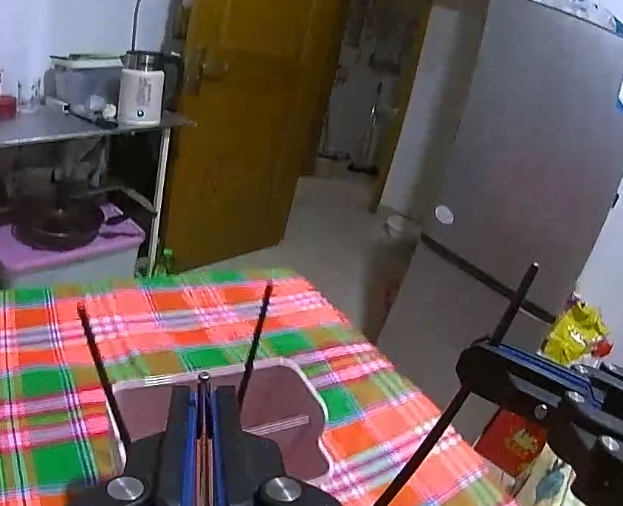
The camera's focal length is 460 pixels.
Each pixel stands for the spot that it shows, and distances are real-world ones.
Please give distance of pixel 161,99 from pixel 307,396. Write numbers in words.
Four feet

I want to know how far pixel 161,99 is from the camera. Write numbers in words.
Four feet

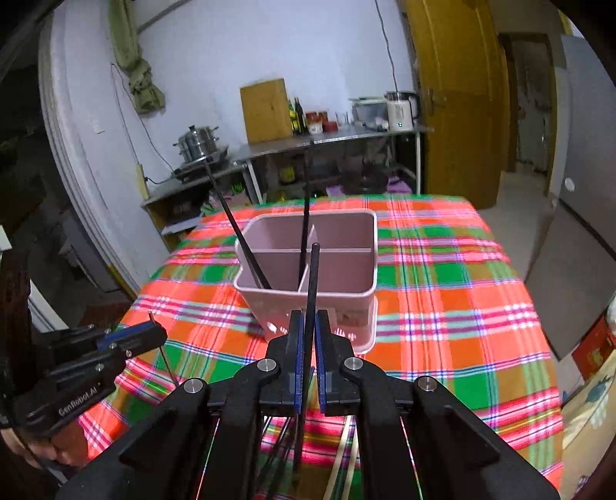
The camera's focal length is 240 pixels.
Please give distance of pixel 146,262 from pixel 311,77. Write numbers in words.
Five feet

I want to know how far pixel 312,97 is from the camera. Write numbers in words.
Four feet

